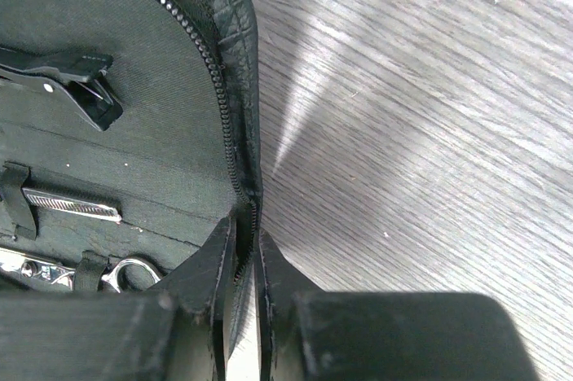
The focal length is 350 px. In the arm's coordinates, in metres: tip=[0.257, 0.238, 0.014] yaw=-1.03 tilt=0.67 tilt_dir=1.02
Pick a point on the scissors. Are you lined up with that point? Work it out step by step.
Scissors: pixel (37, 268)
Going straight down, the gripper lands at: (247, 235)
Offset right in the picture ≈ -0.125 m
Offset up in the picture ≈ -0.037 m
Picture right, in the arm's axes = (cos(yaw), sin(yaw)) = (cos(-1.03), sin(-1.03)) = (0.515, -0.857)
Picture up, in the arm's axes = (-sin(yaw), cos(yaw)) = (0.857, 0.515)
Move = offset right · picture right + offset up · picture up = -0.125 · (0.515, -0.857) + (-0.037) · (0.857, 0.515) = (-0.096, 0.088) m
Target = tip + move = (0.257, 0.238) + (-0.096, 0.088) = (0.161, 0.326) m
Distance to move = √((-0.096)² + 0.088²) = 0.130 m
Lined up (within 0.02 m)? 0.130 ≥ 0.02, so no
